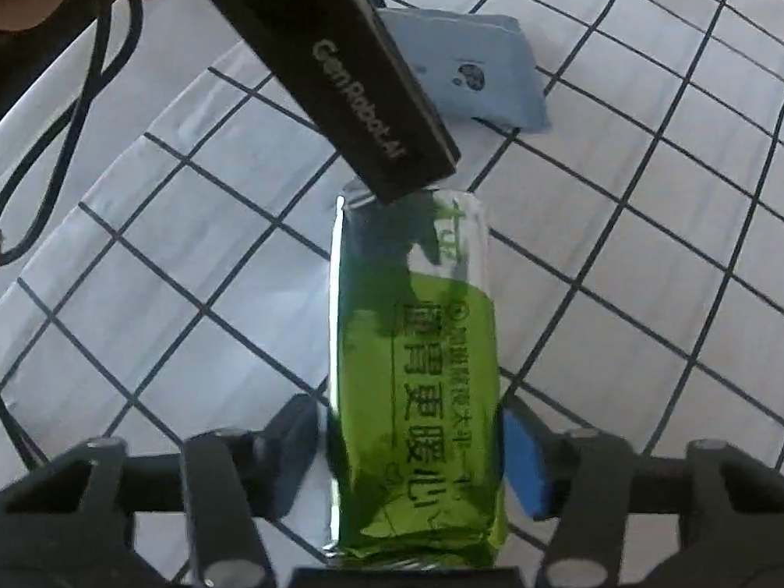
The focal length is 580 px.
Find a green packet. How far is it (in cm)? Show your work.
Location: (414, 366)
Endpoints: (329, 384), (498, 377)
Span in pixels = √((498 - 329)² + (384 - 377)²) = 169 px
True span ≈ 4.5 cm
Distance = focal length · true span / span in pixels = 580 · 4.5 / 169 = 15.4 cm
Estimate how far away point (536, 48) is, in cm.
22.7
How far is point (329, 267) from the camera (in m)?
0.187
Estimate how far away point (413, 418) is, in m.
0.147
